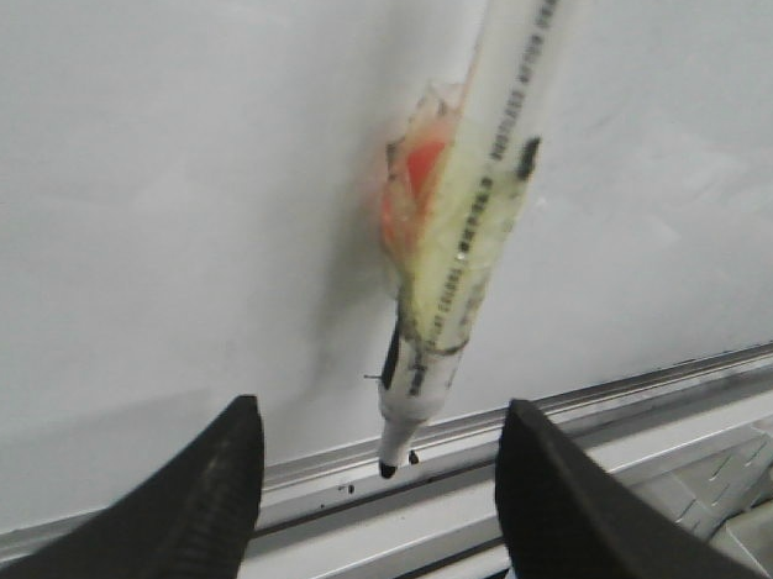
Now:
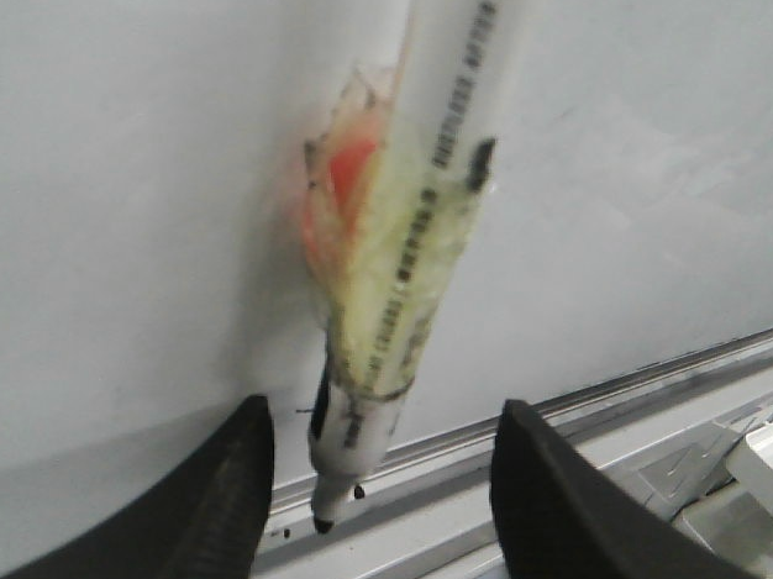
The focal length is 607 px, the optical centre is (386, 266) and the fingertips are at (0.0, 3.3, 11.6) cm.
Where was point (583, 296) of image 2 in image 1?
[621, 289]
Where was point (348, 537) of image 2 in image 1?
[401, 508]
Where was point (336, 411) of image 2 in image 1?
[404, 363]
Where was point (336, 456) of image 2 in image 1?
[402, 403]
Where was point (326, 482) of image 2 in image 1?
[393, 427]
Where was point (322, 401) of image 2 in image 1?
[393, 356]
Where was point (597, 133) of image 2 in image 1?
[637, 144]
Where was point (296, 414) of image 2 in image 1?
[364, 379]
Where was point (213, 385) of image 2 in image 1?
[302, 347]
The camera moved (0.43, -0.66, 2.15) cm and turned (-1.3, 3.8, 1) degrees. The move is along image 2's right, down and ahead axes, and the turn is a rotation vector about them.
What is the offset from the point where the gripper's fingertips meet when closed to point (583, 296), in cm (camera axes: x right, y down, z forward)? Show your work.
In image 1: (621, 289)
Lens distortion: small
With the camera's turn undone = (621, 289) rotated by (1.3, -3.8, -1) degrees = (576, 271)
Parallax in y = 271 - 296 = -25 px
Pixels from centre = 271 - 266 = 5 px
Depth = (focal length * move down - pixels from centre * move ahead) / parallax = (607 * (-0.66) - 5 * 2.15) / (-25) = (-400.62 - 10.75) / (-25) = -411.37 / (-25) = 16.5 cm
Right of the camera = (x - centre x) * depth / focal length = (583 - 386) * 16.5 / 607 = 5.4 cm
Down from the camera = (y - centre y) * depth / focal length = (296 - 266) * 16.5 / 607 = 0.8 cm
Offset = (right, down, depth) - fingertips = (5.4, 0.8, 16.5) - (0.0, 3.3, 11.6) = (5.4, -2.5, 4.9) cm
Between the fingers? no
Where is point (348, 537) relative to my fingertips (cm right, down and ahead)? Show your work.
In image 1: (401, 508)
Lens distortion: small
With the camera's turn undone = (401, 508) rotated by (1.3, -3.8, -1) degrees = (365, 492)
Parallax in y = 492 - 537 = -45 px
Pixels from centre = 492 - 266 = 226 px
Depth = (focal length * move down - pixels from centre * move ahead) / parallax = (607 * (-0.66) - 226 * 2.15) / (-45) = (-400.62 - 485.9) / (-45) = -886.52 / (-45) = 19.7 cm
Right of the camera = (x - centre x) * depth / focal length = (348 - 386) * 19.7 / 607 = -1.2 cm
Down from the camera = (y - centre y) * depth / focal length = (537 - 266) * 19.7 / 607 = 8.8 cm
Offset = (right, down, depth) - fingertips = (-1.2, 8.8, 19.7) - (0.0, 3.3, 11.6) = (-1.2, 5.5, 8.1) cm
Between the fingers? no
